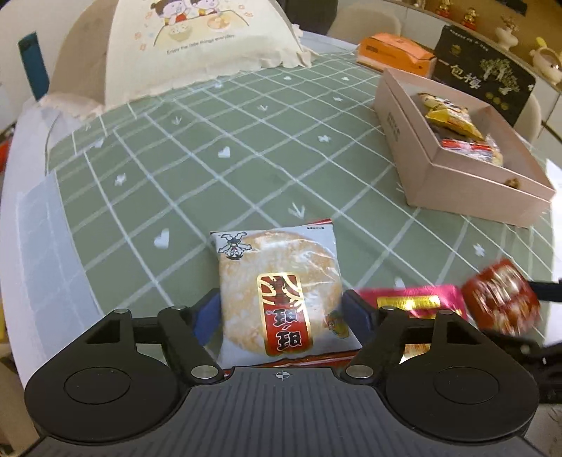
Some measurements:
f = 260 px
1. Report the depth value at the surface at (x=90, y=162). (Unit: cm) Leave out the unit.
23.9
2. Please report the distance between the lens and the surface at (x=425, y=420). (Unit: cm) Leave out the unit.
3.9
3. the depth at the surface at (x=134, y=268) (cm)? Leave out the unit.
17.1
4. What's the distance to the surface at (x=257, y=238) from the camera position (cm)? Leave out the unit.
15.4
